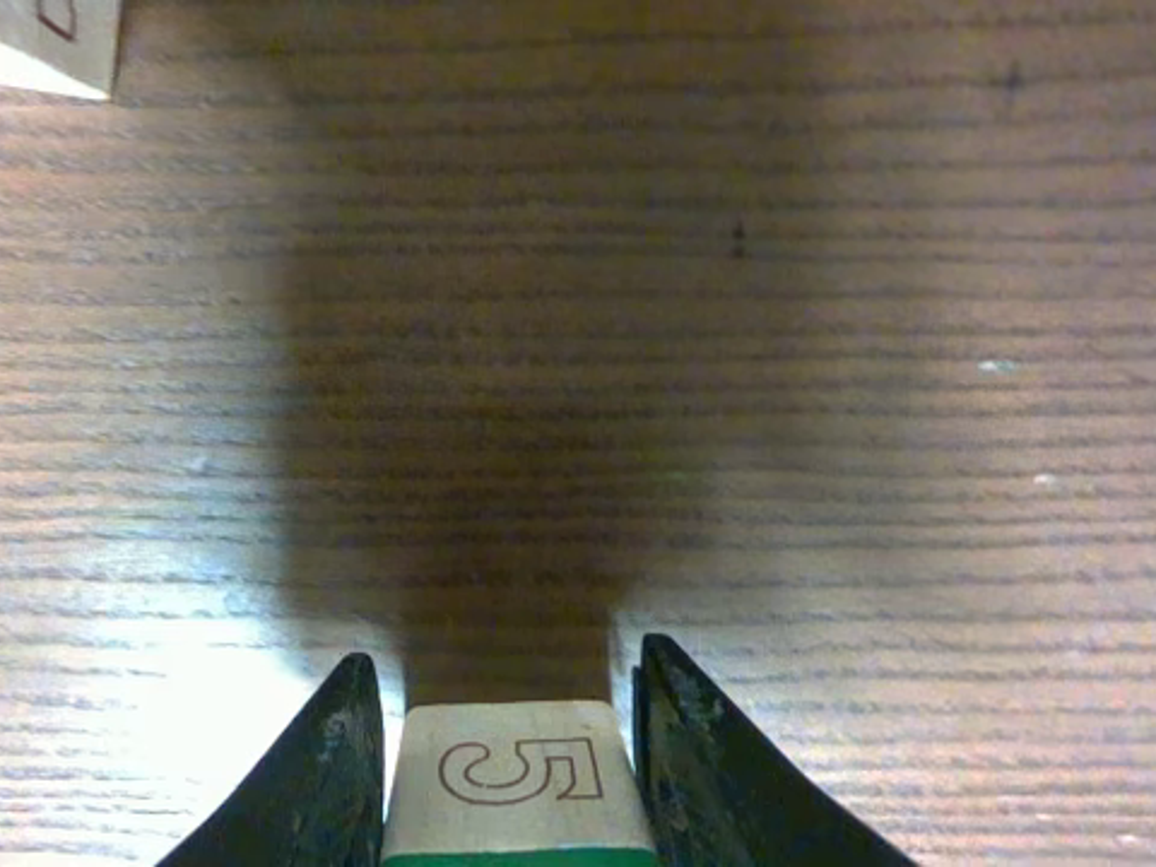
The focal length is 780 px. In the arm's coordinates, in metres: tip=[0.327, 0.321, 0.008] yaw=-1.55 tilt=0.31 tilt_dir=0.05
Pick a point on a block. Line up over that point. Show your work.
Block: at (514, 795)
Spot straight below the gripper: (486, 717)
Gap right in the image ≈ 0.003 m
Gap up in the image ≈ 0.000 m
Image right, in the arm's axes = (cos(yaw), sin(yaw)) = (cos(-1.55), sin(-1.55)) = (0.021, -1.000)
Image up, in the arm's axes = (-sin(yaw), cos(yaw)) = (1.000, 0.021)
Move = gap right * image right + gap up * image up = 0.003 * (0.021, -1.000) + 0.000 * (1.000, 0.021) = (0.000, -0.003) m
New position = tip + move = (0.327, 0.321) + (0.000, -0.003) = (0.327, 0.318) m
Distance to move = sqrt(0.000^2 + (-0.003)^2) = 0.003 m
Lined up to begin with (within 0.02 m)? 0.003 < 0.02, so yes
